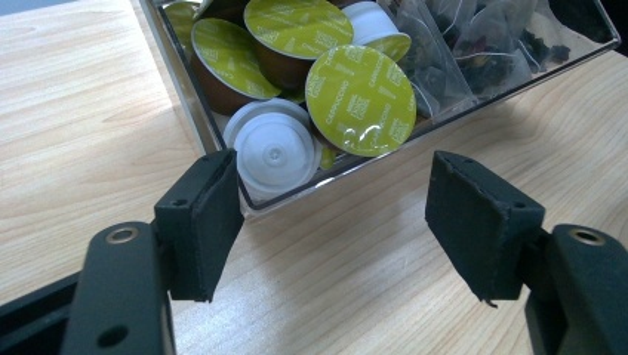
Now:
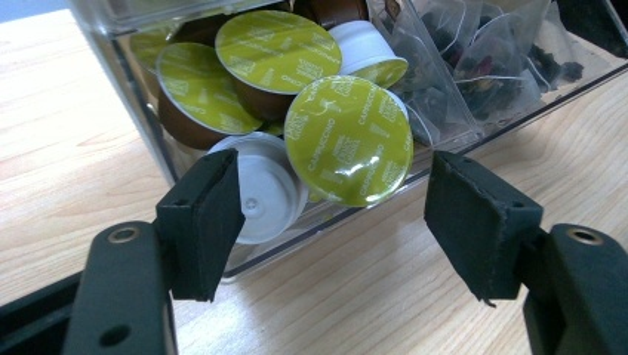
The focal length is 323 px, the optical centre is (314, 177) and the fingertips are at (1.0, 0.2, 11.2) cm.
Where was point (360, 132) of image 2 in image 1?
[370, 92]
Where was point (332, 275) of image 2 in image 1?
[341, 235]
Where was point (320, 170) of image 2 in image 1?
[336, 124]
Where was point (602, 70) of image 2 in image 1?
[586, 51]
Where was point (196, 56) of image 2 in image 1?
[223, 31]
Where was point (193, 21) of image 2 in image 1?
[220, 0]
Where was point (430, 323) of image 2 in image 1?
[430, 276]
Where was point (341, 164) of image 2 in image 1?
[354, 119]
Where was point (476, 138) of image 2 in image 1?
[471, 105]
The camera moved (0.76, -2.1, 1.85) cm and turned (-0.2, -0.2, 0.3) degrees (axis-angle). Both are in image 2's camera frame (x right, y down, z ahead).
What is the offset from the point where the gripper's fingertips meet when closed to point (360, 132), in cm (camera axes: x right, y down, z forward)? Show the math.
Same point in image 1: (370, 92)
Lens distortion: small
With the camera's turn undone = (370, 92) rotated by (0.2, 0.2, -0.3) degrees = (371, 90)
Shift in y = 90 - 132 = -42 px
Pixels from centre = 90 - 177 = -87 px
Depth = (focal length * move down - pixels from centre * move ahead) / shift = (323 * (-2.1) - (-87) * 1.85) / (-42) = (-678.3 - (-160.95)) / (-42) = -517.35 / (-42) = 12.3 cm
Right of the camera = (x - centre x) * depth / focal length = (360 - 314) * 12.3 / 323 = 1.8 cm
Down from the camera = (y - centre y) * depth / focal length = (132 - 177) * 12.3 / 323 = -1.7 cm
From the fingertips = (right, down, depth) - fingertips = (1.8, -1.7, 12.3) - (1.0, 0.2, 11.2) = (0.8, -1.9, 1.1) cm
Between the fingers? no
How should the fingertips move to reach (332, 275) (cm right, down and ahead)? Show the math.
Same point in image 1: (341, 235)
Lens distortion: small
With the camera's turn undone = (341, 235) rotated by (0.2, 0.2, -0.3) degrees = (342, 234)
Shift in y = 234 - 275 = -41 px
Pixels from centre = 234 - 177 = 57 px
Depth = (focal length * move down - pixels from centre * move ahead) / shift = (323 * (-2.1) - 57 * 1.85) / (-41) = (-678.3 - 105.45) / (-41) = -783.75 / (-41) = 19.1 cm
Right of the camera = (x - centre x) * depth / focal length = (332 - 314) * 19.1 / 323 = 1.1 cm
Down from the camera = (y - centre y) * depth / focal length = (275 - 177) * 19.1 / 323 = 5.8 cm
From the fingertips = (right, down, depth) - fingertips = (1.1, 5.8, 19.1) - (1.0, 0.2, 11.2) = (0.1, 5.6, 7.9) cm
Between the fingers? no
